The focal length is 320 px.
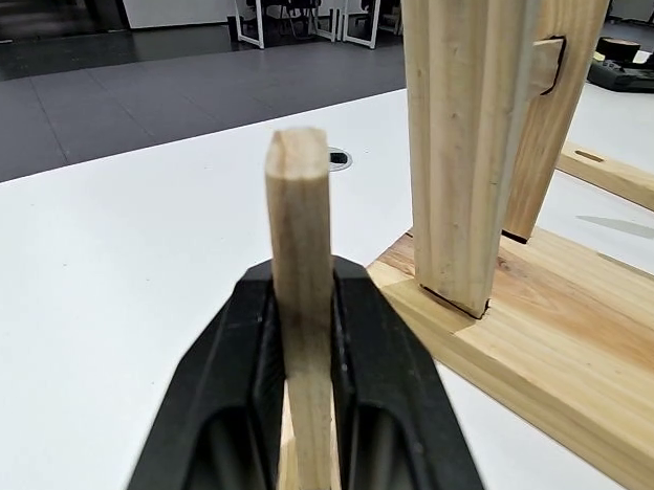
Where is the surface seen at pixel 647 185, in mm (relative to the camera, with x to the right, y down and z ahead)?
(326, -60, 323)

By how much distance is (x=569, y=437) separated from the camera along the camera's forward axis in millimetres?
146

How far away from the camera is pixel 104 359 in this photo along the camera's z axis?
7.07 inches

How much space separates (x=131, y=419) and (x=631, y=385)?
0.802ft

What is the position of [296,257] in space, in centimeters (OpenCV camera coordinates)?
(-0.7, 0.3, 6.7)

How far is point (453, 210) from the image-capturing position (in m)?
0.149

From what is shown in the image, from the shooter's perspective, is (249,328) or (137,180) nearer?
(249,328)

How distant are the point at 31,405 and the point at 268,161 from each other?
195mm

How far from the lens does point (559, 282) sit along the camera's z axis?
7.84 inches

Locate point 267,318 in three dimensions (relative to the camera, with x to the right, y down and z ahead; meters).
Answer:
(-0.013, 0.016, 0.067)

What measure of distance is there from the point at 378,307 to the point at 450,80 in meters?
0.096

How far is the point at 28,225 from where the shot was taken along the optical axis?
0.276 meters

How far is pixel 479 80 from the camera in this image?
0.372ft

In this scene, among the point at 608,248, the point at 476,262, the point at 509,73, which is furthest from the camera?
the point at 608,248

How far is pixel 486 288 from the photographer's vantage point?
0.164m

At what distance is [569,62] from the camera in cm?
15.9

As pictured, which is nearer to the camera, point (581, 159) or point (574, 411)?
point (574, 411)

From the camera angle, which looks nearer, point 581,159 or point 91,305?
point 91,305

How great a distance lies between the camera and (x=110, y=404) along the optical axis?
0.524 ft

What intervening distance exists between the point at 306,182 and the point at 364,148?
1.266ft

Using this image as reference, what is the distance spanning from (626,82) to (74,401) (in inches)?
38.57

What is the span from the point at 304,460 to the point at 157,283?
0.173 metres

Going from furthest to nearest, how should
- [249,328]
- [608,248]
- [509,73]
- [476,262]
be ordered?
[608,248]
[476,262]
[509,73]
[249,328]
